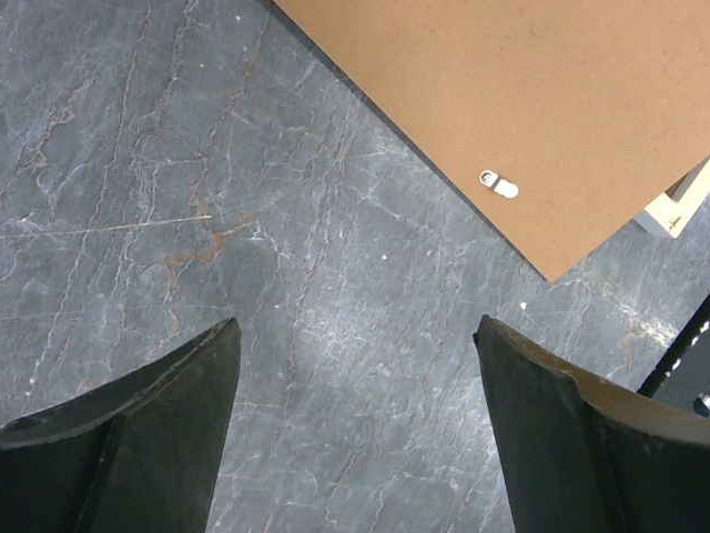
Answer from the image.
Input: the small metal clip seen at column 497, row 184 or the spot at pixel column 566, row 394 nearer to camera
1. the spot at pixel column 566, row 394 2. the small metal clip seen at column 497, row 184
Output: 1. the spot at pixel column 566, row 394
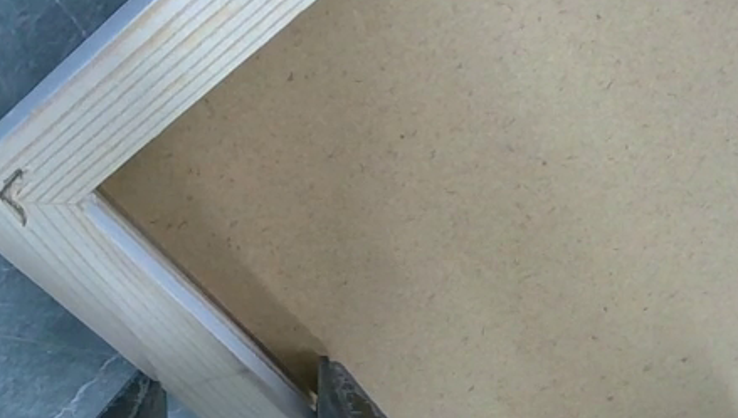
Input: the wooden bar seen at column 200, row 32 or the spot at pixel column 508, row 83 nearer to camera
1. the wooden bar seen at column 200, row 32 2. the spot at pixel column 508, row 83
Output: 1. the wooden bar seen at column 200, row 32
